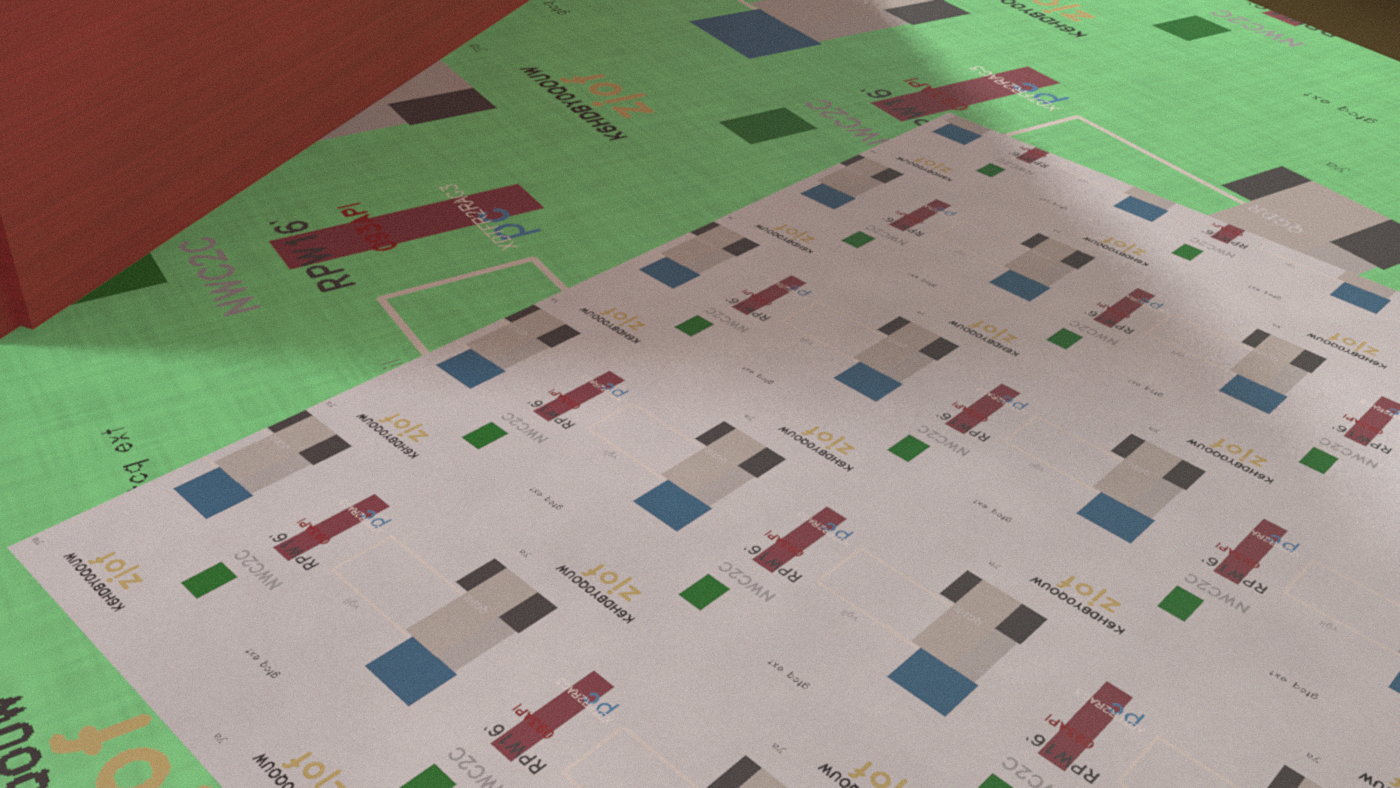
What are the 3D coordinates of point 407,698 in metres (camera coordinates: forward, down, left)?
(0.222, 0.050, 0.048)

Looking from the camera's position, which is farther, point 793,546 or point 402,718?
point 793,546

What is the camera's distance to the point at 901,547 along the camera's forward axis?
10.18 inches

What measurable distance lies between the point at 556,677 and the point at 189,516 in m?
0.081

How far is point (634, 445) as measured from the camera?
27.9cm

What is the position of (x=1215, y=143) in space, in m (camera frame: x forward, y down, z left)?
(0.419, -0.078, -0.160)

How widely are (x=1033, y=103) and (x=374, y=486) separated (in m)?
0.268

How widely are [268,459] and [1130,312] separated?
206mm

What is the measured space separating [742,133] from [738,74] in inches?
1.77

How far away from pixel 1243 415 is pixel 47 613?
24.6 cm

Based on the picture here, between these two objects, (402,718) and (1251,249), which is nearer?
(402,718)

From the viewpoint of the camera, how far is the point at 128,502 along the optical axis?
25.6 cm

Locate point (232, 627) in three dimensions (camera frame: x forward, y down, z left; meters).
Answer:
(0.232, 0.040, 0.081)

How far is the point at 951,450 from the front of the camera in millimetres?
284

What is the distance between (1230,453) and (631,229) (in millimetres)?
157

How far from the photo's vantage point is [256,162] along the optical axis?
1.184 feet

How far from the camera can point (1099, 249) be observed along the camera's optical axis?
359mm

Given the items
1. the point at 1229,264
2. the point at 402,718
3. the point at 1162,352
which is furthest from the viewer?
the point at 1229,264

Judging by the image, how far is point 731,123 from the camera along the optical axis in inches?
16.16

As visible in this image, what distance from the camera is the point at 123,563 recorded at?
24.3 centimetres

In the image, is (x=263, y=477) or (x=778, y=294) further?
(x=778, y=294)

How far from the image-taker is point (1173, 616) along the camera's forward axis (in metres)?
0.247

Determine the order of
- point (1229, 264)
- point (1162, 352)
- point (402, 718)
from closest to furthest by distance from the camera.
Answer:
point (402, 718) < point (1162, 352) < point (1229, 264)
